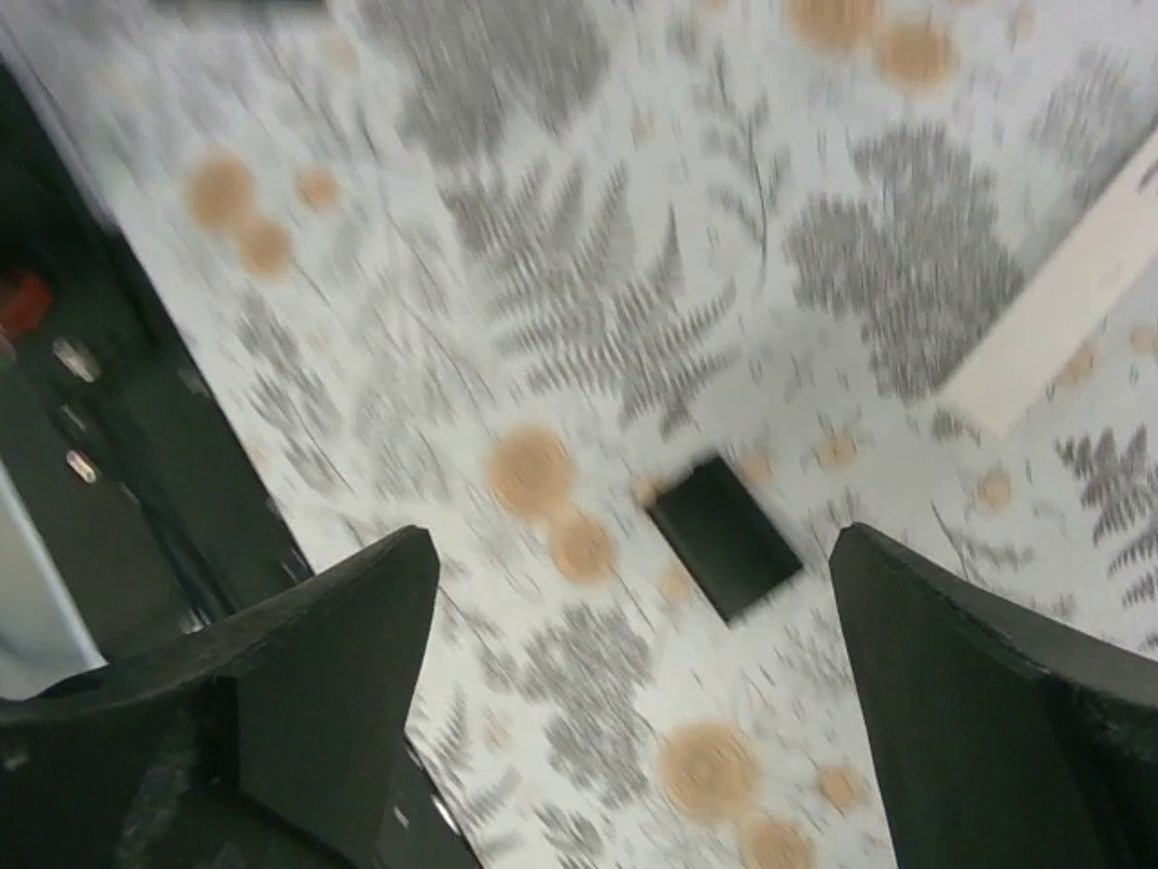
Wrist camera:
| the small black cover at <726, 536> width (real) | 4 centimeters |
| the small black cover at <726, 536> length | 6 centimeters |
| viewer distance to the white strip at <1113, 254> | 28 centimeters |
